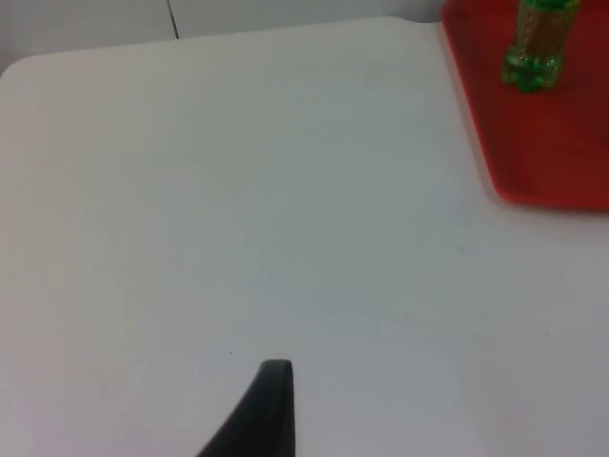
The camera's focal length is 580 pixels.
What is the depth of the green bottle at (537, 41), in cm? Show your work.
Physical size: about 4.7 cm
Endpoints: (515, 35), (562, 48)
Size in pixels = sqrt((562 - 515)^2 + (48 - 35)^2) = 49 px
Distance = focal length * physical size / size in pixels = 580 * 4.7 / 49 = 55.6 cm
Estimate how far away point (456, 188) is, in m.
0.54
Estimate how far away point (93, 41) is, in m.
0.73
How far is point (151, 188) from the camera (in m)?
0.56
